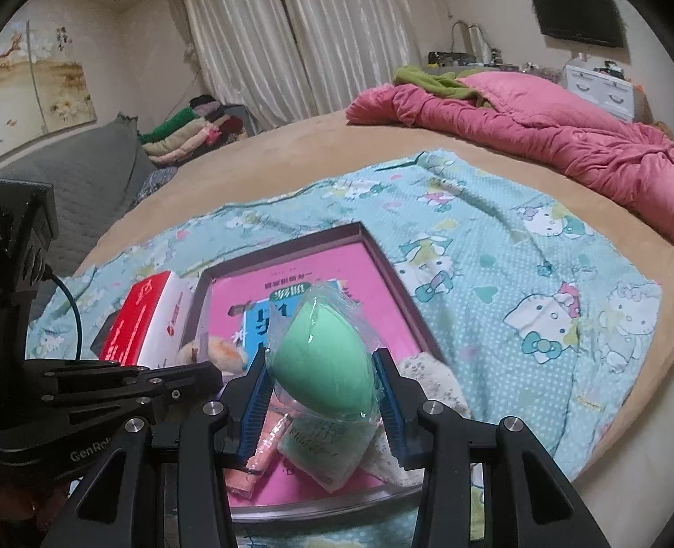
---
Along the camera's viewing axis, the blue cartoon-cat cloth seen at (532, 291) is 0.233 m out.
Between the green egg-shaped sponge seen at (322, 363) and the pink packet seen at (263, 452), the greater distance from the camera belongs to the pink packet.
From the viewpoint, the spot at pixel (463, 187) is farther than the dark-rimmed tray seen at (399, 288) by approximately 0.132 m.
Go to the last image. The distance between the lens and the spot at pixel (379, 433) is 0.155 m.
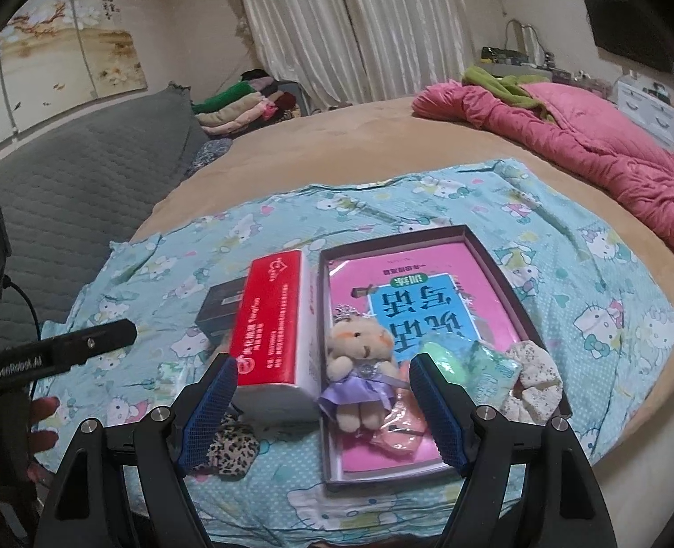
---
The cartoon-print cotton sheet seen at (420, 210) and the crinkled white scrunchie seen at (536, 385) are 0.374 m apart.
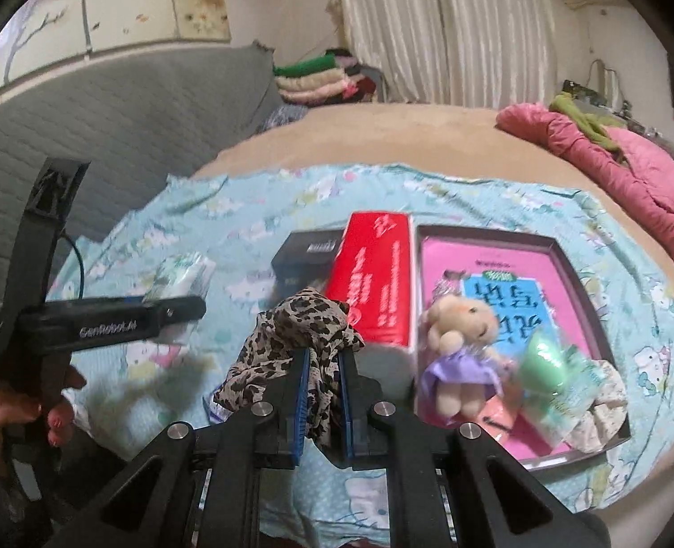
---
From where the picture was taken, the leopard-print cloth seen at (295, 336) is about 0.123 m away.
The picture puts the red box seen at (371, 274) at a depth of 0.228 m.
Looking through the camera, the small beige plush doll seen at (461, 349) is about 0.188 m away.
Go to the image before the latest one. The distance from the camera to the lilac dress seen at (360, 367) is 0.226 m.
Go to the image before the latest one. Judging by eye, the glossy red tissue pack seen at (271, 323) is 0.251 m from the camera.
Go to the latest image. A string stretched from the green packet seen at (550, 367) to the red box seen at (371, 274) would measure 0.166 m.
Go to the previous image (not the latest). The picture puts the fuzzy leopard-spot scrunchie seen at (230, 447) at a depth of 0.224 m.
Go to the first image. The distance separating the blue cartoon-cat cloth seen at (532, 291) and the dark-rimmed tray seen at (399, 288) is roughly 0.146 m.
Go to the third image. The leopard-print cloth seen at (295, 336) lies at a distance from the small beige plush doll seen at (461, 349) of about 0.134 m.
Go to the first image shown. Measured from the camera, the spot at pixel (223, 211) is 0.595 m away.
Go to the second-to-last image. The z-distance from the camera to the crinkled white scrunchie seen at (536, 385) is 0.187 m.
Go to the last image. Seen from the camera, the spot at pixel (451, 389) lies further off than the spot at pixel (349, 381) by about 0.083 m.
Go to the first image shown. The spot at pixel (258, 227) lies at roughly 0.498 m from the camera.
